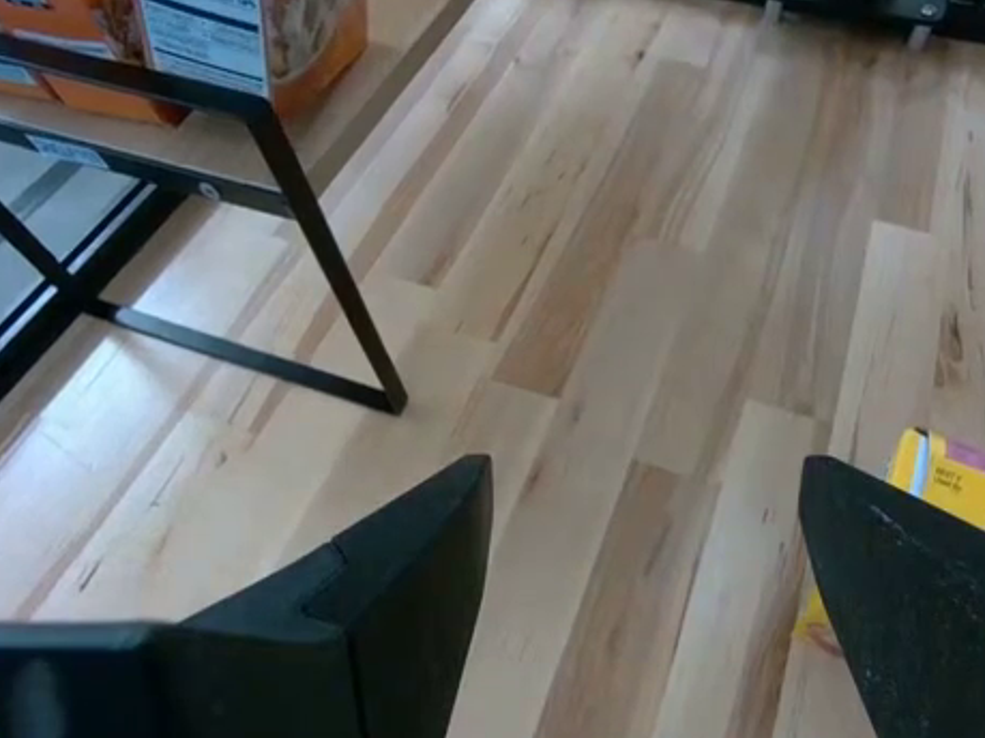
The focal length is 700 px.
* **Wrist-cam up/down from the gripper's centerline toward the orange box seen at (69,11):** up
* **the orange box seen at (69,11) approach depth from the fingertips:** 13.4cm
* **lateral gap from the fingertips to the orange box seen at (69,11):** left 16.8cm
